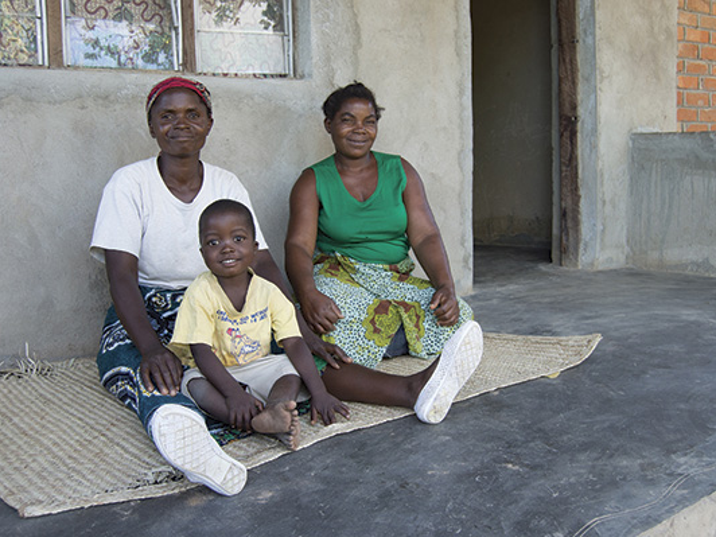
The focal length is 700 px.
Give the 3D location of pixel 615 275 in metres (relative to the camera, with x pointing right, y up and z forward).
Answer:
(1.77, -0.05, 4.80)

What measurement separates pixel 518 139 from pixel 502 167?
13.3 inches

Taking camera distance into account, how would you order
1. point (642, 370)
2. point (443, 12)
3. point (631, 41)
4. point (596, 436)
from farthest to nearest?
1. point (631, 41)
2. point (443, 12)
3. point (642, 370)
4. point (596, 436)

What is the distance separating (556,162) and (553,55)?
757mm

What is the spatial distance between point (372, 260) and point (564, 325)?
113cm

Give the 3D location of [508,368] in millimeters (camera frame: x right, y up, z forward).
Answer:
(593, -394, 2759)

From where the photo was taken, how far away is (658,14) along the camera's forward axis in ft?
16.8

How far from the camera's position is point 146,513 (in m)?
1.65

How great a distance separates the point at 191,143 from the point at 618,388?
68.8 inches

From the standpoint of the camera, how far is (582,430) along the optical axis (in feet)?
6.92

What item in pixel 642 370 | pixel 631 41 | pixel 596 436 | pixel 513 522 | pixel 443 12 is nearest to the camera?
pixel 513 522

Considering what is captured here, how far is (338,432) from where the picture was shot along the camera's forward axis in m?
2.10

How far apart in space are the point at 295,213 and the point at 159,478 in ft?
4.40

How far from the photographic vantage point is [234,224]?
2079 mm

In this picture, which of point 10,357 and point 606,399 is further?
point 10,357

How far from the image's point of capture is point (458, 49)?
4034 mm

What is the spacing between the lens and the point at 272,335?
93.0 inches

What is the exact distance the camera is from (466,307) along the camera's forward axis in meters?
2.78

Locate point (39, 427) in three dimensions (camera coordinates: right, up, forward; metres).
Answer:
(-1.03, -0.52, 2.27)

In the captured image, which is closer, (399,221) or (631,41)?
(399,221)

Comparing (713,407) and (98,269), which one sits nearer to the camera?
(713,407)

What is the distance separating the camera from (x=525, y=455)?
1.93m

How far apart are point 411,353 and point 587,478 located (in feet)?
3.69
